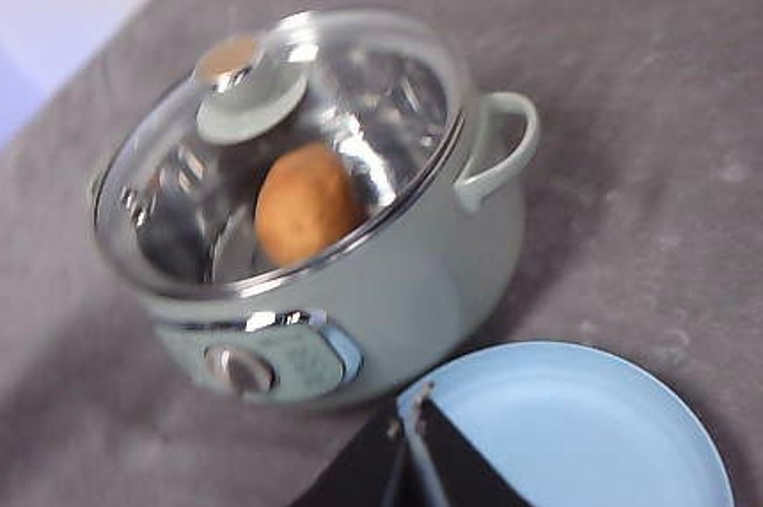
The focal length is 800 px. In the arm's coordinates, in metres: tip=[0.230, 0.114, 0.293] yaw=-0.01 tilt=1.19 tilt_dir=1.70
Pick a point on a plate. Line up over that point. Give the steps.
Plate: pixel (589, 454)
Going straight down, the gripper lands: below the picture
Error right in the picture ≈ 0.014 m
Error up in the picture ≈ 0.152 m
Picture right, in the arm's axes = (cos(yaw), sin(yaw)) = (cos(-0.01), sin(-0.01)) = (1.000, -0.010)
Picture up, in the arm's axes = (-sin(yaw), cos(yaw)) = (0.010, 1.000)
Move = error right · picture right + error up · picture up = 0.014 · (1.000, -0.010) + 0.152 · (0.010, 1.000) = (0.016, 0.152) m
Target = tip + move = (0.230, 0.114) + (0.016, 0.152) = (0.246, 0.266) m
Distance to move = √(0.016² + 0.152²) = 0.153 m
Already lined up (within 0.02 m)? 0.153 ≥ 0.02, so no
